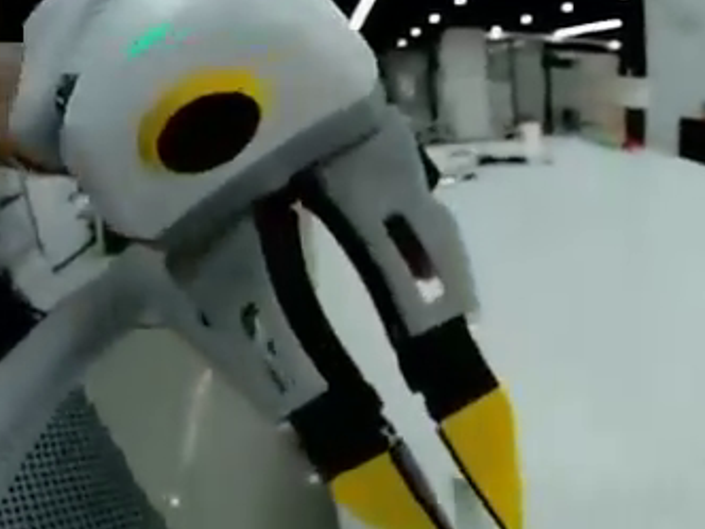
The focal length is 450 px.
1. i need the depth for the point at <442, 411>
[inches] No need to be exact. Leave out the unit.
5
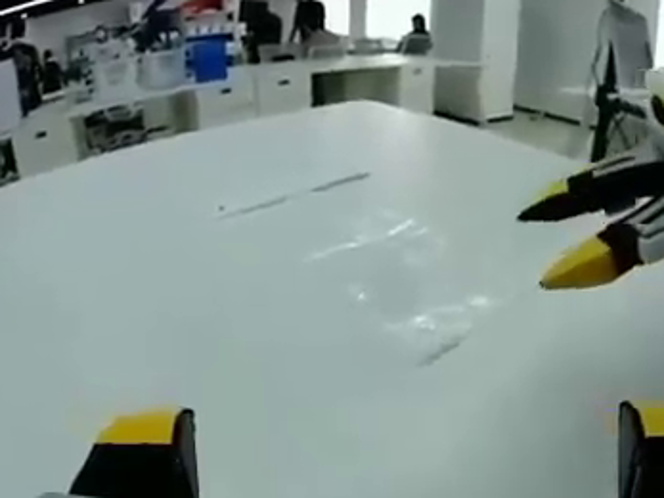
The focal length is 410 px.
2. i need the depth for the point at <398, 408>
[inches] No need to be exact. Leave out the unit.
11
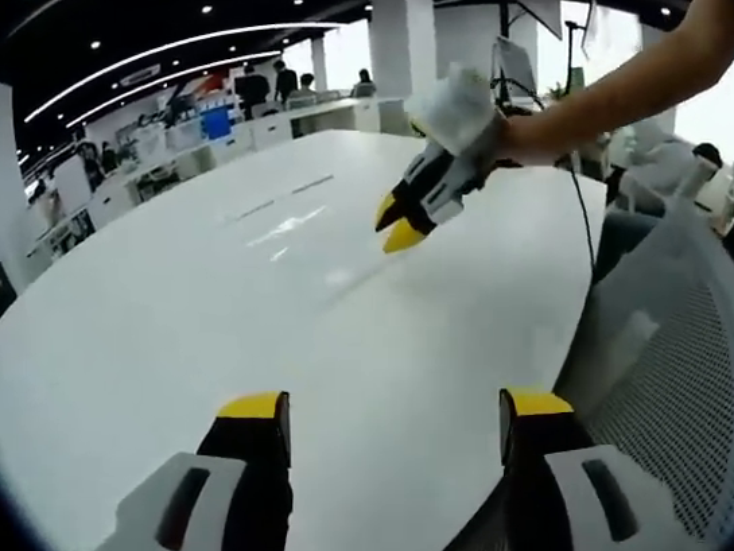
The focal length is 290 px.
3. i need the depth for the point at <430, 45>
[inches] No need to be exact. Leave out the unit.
135
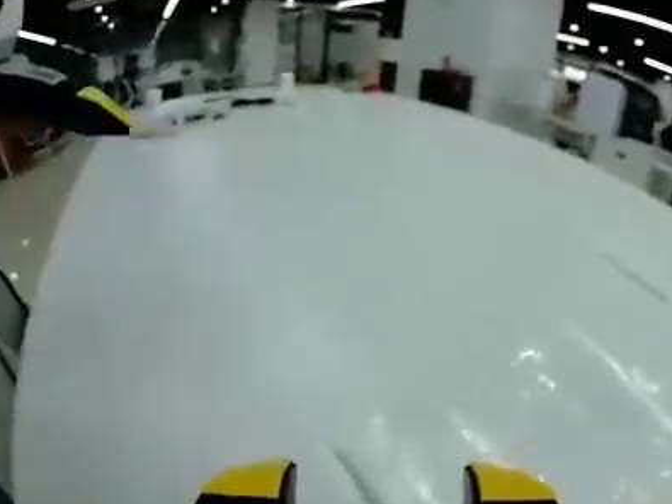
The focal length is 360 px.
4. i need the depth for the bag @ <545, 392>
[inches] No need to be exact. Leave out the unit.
7
